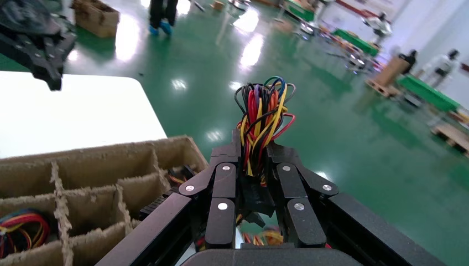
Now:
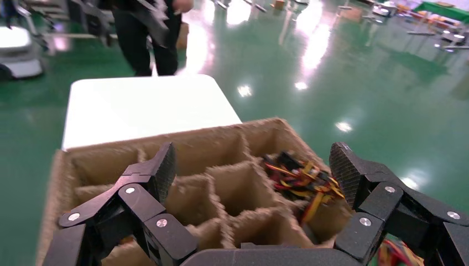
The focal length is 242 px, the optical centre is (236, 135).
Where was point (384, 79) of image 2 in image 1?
[303, 91]
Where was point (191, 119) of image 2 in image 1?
[112, 123]
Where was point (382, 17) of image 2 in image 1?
[307, 35]
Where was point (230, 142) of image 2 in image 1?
[142, 155]
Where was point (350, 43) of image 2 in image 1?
[280, 54]
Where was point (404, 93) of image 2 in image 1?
[317, 105]
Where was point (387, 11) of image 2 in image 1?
[311, 30]
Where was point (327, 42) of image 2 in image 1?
[260, 49]
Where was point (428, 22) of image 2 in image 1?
[341, 45]
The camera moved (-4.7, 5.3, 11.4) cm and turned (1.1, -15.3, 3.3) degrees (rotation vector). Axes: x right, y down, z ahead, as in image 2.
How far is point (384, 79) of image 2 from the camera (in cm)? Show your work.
In image 1: (303, 91)
Lens distortion: small
With the camera's turn undone = (303, 91) rotated by (-1.1, 15.3, -3.3) degrees = (377, 85)
Disparity in x = 377 - 384 = -7 px, too small to triangulate
Depth by eye: about 326.7 cm
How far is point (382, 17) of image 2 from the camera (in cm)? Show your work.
In image 1: (307, 35)
Lens distortion: small
With the camera's turn undone = (307, 35) rotated by (-1.1, 15.3, -3.3) degrees = (377, 22)
Disparity in x = 377 - 382 = -5 px, too small to triangulate
Depth by eye: about 636.0 cm
